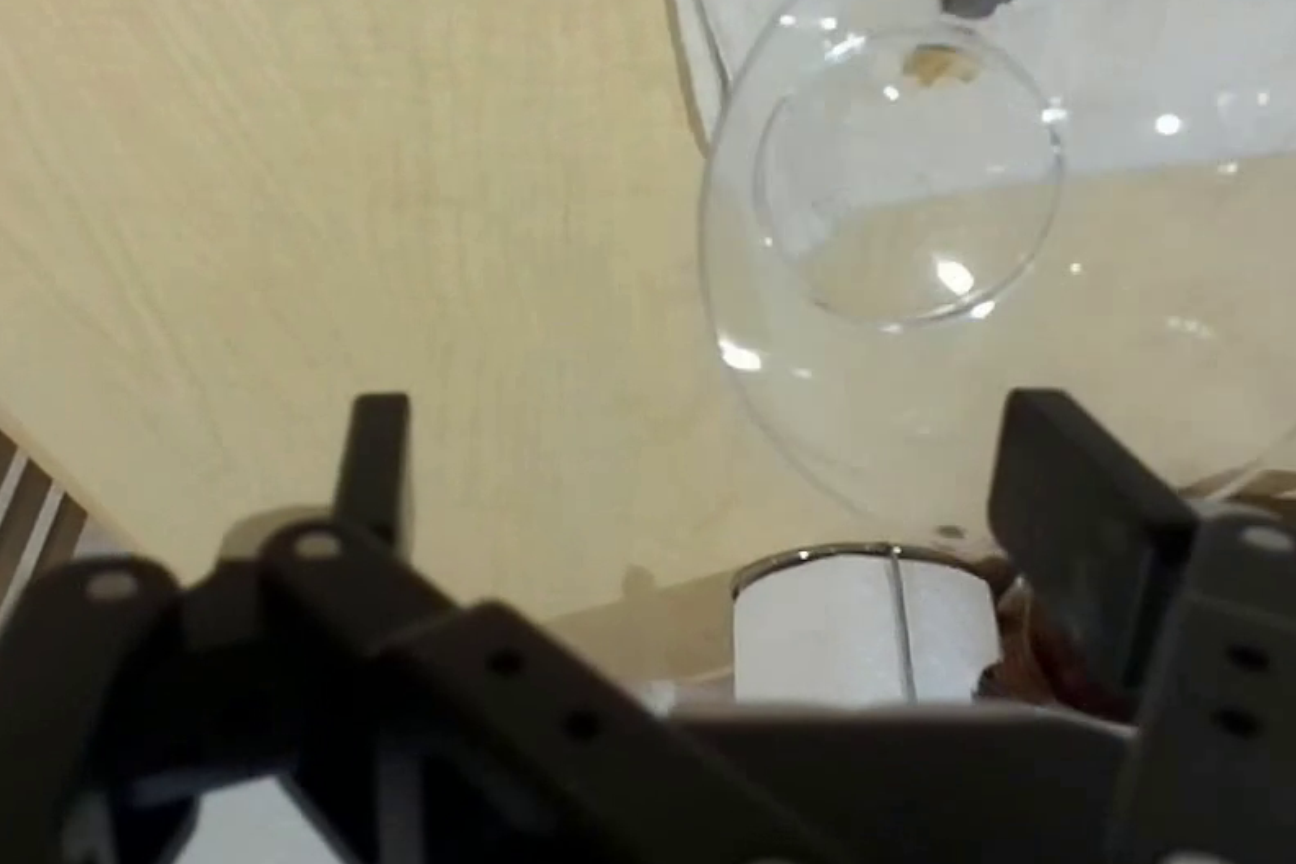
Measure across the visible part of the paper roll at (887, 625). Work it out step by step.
Actual size ≈ 15.6 cm
Opposite edges: (733, 631), (993, 622)
Size in the image = √((993 - 733)² + (631 - 622)²) = 260 px
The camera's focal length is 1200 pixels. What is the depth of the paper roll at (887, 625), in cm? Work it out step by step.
Distance = focal length × actual size / size in the image = 1200 × 15.6 / 260 = 72.0 cm
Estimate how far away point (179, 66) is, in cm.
40.5
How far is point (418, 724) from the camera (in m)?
0.092
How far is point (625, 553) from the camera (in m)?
0.761
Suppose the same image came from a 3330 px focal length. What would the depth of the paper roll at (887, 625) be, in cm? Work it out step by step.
Distance = focal length × actual size / size in the image = 3330 × 15.6 / 260 = 199.8 cm
